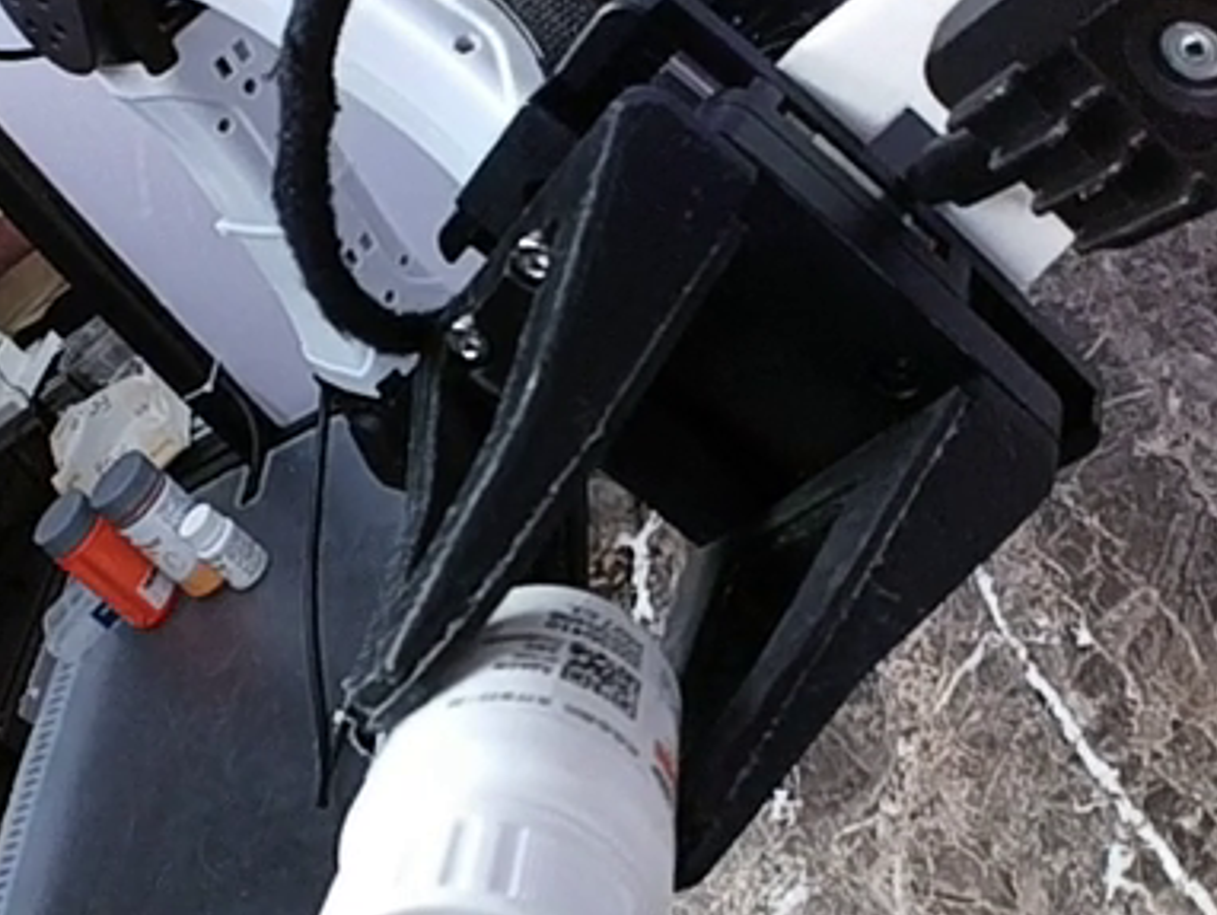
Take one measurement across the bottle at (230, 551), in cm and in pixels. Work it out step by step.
Physical size ≈ 6.6 cm
Edges: (190, 510), (257, 578)
Apparent size = √((257 − 190)² + (578 − 510)²) = 95 px
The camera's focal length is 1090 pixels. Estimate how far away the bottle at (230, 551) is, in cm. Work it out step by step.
Depth = focal length × physical size / apparent size = 1090 × 6.6 / 95 = 75.7 cm
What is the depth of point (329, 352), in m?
0.487
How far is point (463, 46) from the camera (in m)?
0.277
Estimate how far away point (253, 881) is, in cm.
52.7
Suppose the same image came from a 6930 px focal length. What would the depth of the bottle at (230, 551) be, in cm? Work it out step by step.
Depth = focal length × physical size / apparent size = 6930 × 6.6 / 95 = 481.5 cm
